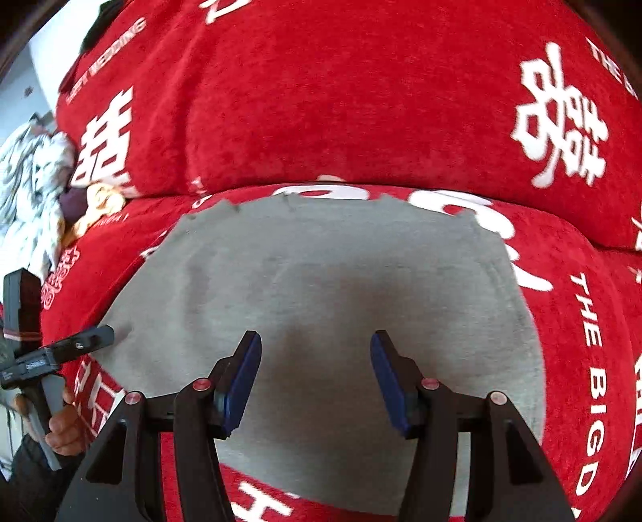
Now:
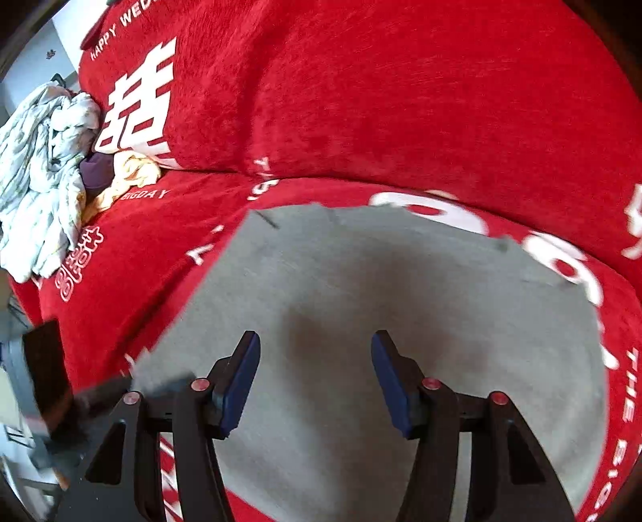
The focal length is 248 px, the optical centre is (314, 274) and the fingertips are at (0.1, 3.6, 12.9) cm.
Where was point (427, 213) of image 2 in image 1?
[318, 194]
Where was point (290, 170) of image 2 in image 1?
[217, 184]
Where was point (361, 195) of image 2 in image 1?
[267, 191]
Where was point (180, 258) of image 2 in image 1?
[134, 259]
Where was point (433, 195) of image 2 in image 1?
[325, 182]
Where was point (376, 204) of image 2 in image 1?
[276, 193]
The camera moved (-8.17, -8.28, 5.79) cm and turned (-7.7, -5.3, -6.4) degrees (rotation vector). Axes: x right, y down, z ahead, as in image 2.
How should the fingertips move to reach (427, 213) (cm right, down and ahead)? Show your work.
Match in image 1: (318, 194)
Lens distortion: too large to triangulate
Depth by eye ≈ 25.8 cm
Right of the camera ≈ 12.9 cm
Down from the camera ≈ -7.1 cm
From the fingertips = (right, down, depth) - fingertips = (12.9, -7.1, 25.8) - (0.1, 3.6, 12.9) = (12.8, -10.7, 12.9) cm
Between the fingers? no
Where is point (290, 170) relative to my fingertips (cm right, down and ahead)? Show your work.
Match in image 1: (217, 184)
Lens distortion: too large to triangulate
Depth by eye ≈ 32.2 cm
Right of the camera ≈ -3.4 cm
Down from the camera ≈ -14.5 cm
From the fingertips = (right, down, depth) - fingertips = (-3.4, -14.5, 32.2) - (0.1, 3.6, 12.9) = (-3.5, -18.1, 19.3) cm
Between the fingers? no
